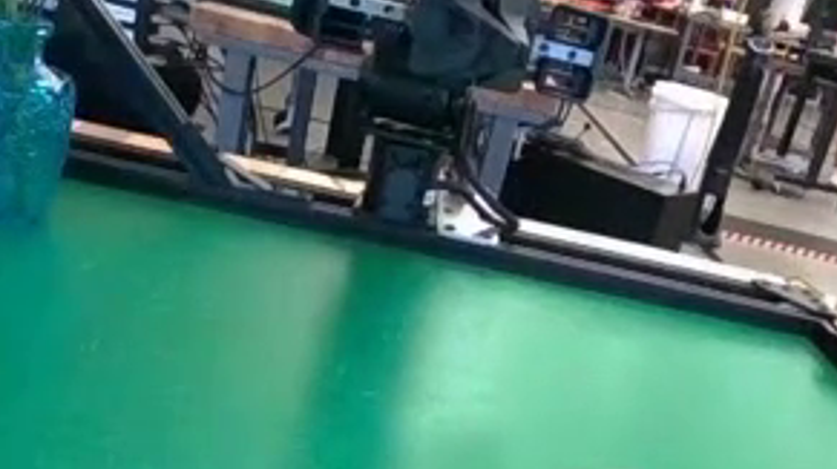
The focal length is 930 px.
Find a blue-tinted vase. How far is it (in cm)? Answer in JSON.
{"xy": [7, 96], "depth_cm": 55.9}
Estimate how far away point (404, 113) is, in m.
0.704
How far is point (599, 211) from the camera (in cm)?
270.2
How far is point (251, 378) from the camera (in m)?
0.480
